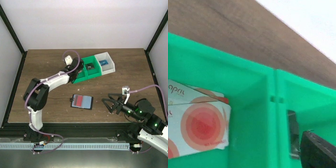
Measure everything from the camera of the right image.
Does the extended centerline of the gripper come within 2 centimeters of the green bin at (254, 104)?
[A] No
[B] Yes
A
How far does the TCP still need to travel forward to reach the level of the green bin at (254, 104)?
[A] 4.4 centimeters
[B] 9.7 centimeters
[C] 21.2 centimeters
B
